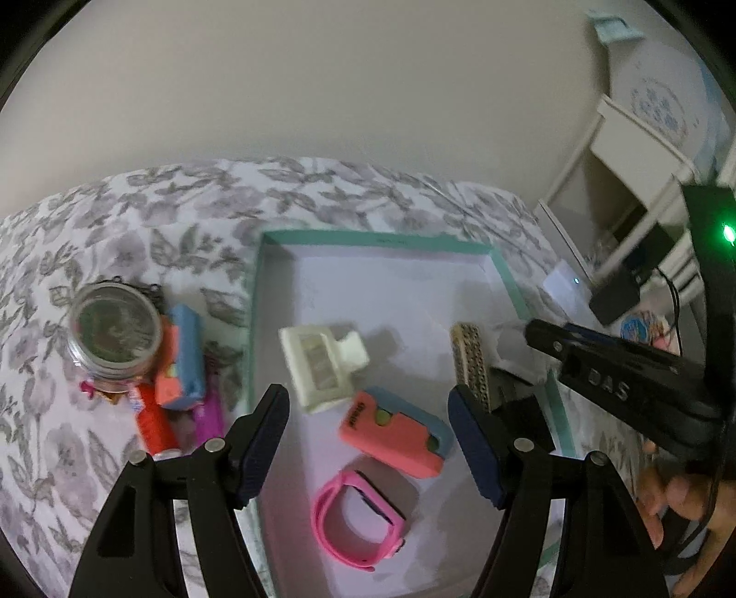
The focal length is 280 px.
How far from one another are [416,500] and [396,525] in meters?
0.032

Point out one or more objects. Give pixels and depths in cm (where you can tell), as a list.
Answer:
- red case (396,433): 16.0 cm
- jar (115,331)
- bed (115,221)
- patterned block (469,364): 20.4 cm
- pink watch (357,520): 14.4 cm
- white clip (320,366): 16.7 cm

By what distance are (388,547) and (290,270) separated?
0.719 feet

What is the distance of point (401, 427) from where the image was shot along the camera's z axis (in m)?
0.163

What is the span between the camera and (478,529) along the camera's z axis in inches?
5.92

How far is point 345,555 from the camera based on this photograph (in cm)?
12.1

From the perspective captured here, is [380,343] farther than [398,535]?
Yes

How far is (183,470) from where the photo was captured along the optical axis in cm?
6.1

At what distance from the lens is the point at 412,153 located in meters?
0.371

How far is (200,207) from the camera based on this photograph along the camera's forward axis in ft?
0.833

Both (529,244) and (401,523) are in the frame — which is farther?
(529,244)

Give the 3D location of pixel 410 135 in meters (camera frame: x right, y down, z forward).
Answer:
(0.064, -0.264, 0.349)

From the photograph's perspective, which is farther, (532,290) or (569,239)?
(569,239)

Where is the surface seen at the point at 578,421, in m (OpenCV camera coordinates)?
(0.220, 0.108, 0.217)

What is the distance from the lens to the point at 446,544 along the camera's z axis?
0.466ft

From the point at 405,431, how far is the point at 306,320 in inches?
4.27

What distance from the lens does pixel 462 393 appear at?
0.104 metres

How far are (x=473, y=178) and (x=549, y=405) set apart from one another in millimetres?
377
